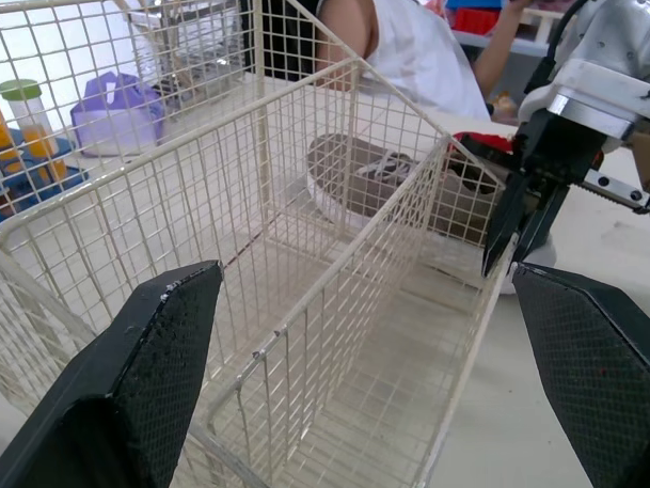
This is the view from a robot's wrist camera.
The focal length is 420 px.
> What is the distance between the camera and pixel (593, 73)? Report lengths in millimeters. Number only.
216
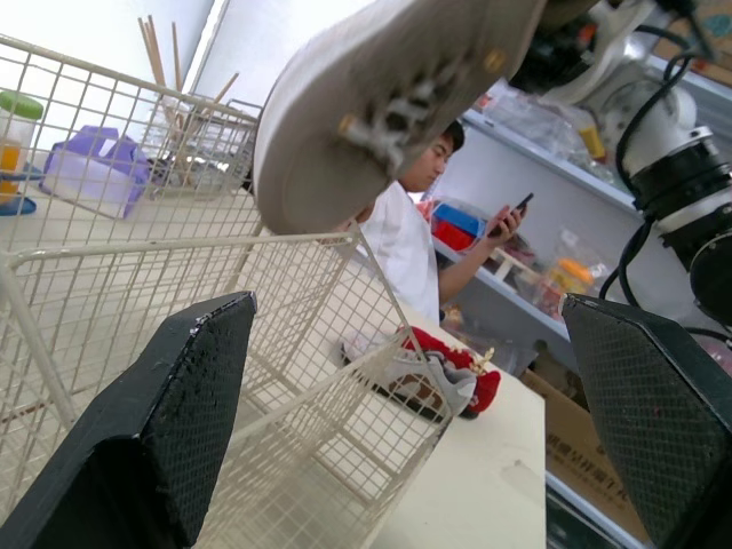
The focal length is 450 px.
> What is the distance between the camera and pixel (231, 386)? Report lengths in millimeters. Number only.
87
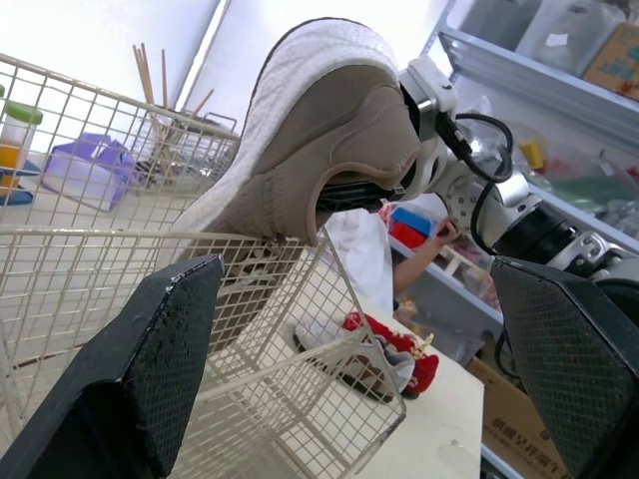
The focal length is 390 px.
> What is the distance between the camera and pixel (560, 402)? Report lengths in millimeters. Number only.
74
